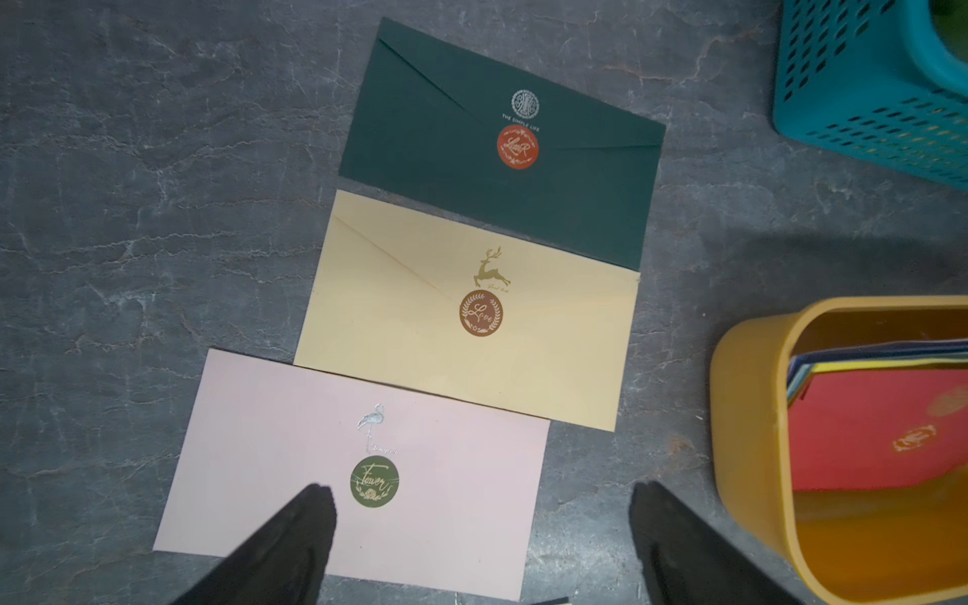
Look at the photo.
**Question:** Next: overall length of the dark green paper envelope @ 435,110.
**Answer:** About 8.6 inches.

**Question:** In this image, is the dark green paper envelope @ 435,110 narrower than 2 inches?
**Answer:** No.

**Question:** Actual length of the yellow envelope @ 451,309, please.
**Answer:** About 8.6 inches.

